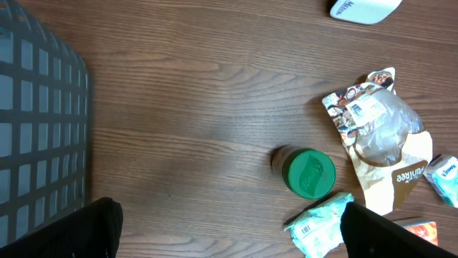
Q1. Along the line the hand is pointing, how far ahead of the fingertips does the dark grid basket located at (45, 77) lie?
A1. 0.146 metres

Q2. Left/right offset of the dark grid basket located at (45, 77) with respect to the end effector?
A2. 0.175 metres left

